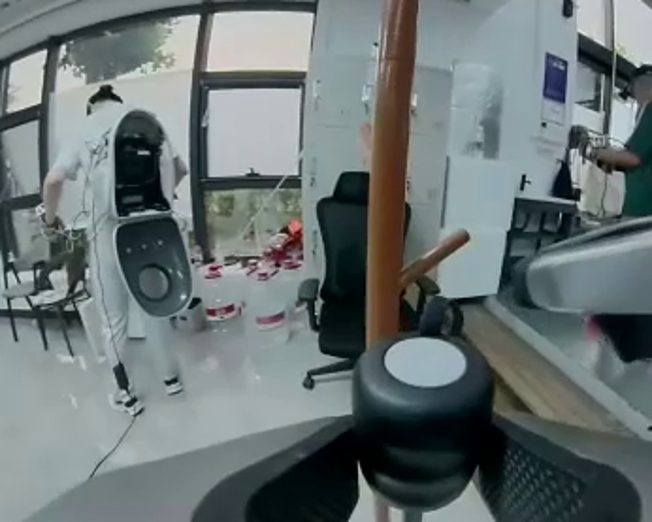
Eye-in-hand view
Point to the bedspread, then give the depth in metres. no bedspread visible
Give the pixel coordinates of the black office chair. (345, 257)
